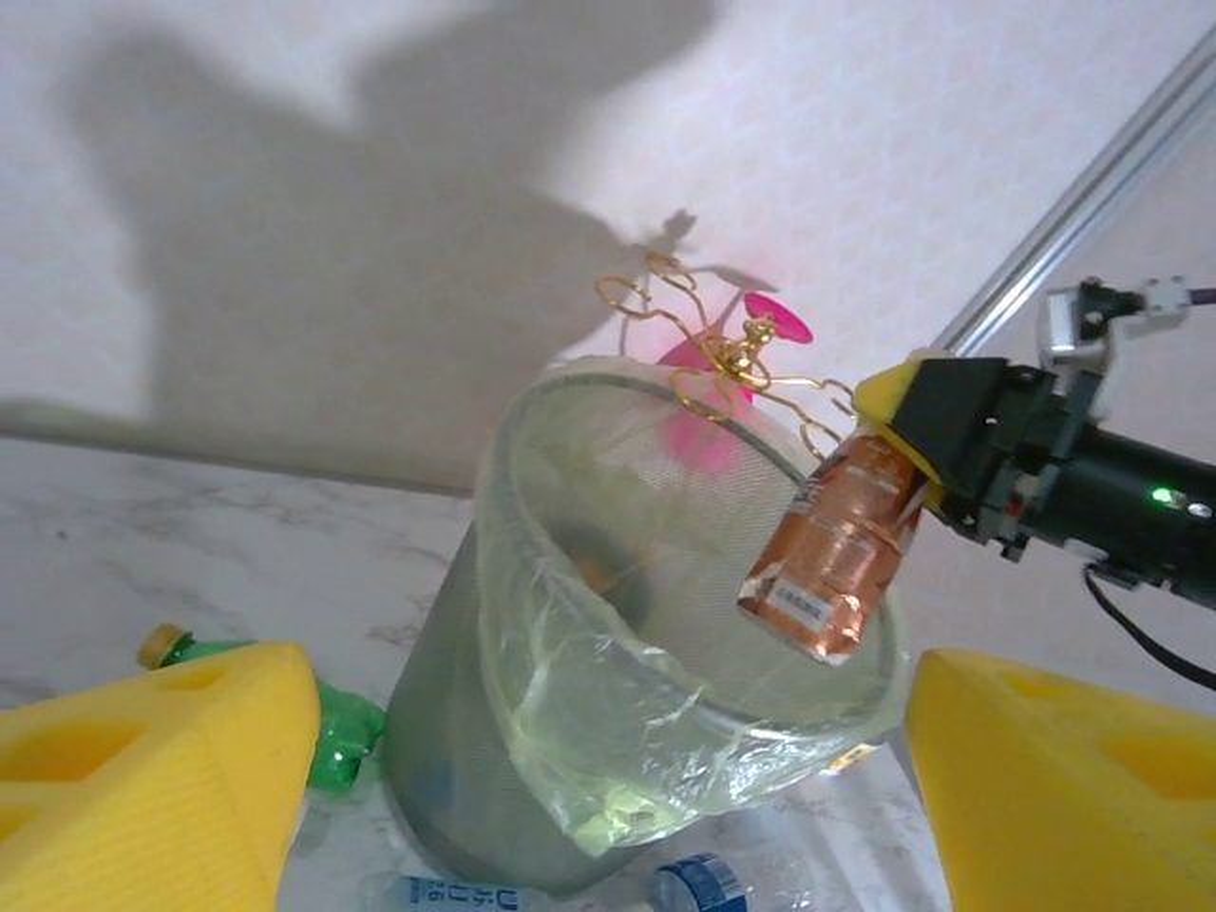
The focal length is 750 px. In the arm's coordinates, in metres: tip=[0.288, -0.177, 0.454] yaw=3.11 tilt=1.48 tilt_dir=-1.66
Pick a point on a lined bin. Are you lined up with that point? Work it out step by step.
Lined bin: pixel (570, 703)
Going straight down, the gripper lands: below the picture
Error right in the picture ≈ 0.080 m
Error up in the picture ≈ 0.143 m
Picture right, in the arm's axes = (cos(yaw), sin(yaw)) = (cos(3.11), sin(3.11)) = (-1.000, 0.032)
Picture up, in the arm's axes = (-sin(yaw), cos(yaw)) = (-0.032, -1.000)
Move = error right * picture right + error up * picture up = 0.080 * (-1.000, 0.032) + 0.143 * (-0.032, -1.000) = (-0.085, -0.140) m
Target = tip + move = (0.288, -0.177) + (-0.085, -0.140) = (0.203, -0.317) m
Distance to move = sqrt((-0.085)^2 + (-0.140)^2) = 0.164 m
Lined up (within 0.02 m)? 0.164 >= 0.02, so no
